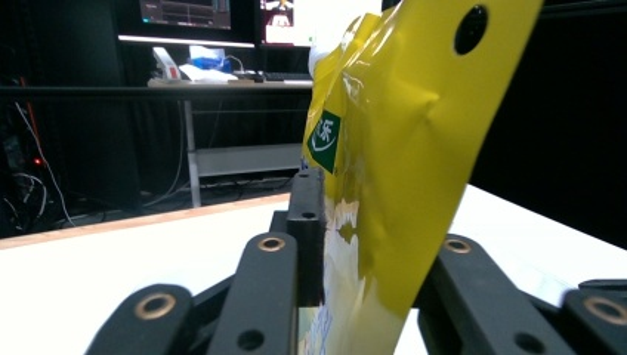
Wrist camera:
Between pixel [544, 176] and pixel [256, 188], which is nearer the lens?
pixel [544, 176]

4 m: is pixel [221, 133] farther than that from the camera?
nope

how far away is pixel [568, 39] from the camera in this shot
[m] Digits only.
1.020

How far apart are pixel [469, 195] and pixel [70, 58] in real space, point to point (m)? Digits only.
1.653

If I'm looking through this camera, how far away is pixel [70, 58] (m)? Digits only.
1.376

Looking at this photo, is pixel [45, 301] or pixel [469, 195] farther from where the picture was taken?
pixel [469, 195]

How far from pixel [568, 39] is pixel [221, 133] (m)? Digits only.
1.601

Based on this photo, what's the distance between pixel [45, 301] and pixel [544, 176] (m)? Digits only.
1.354

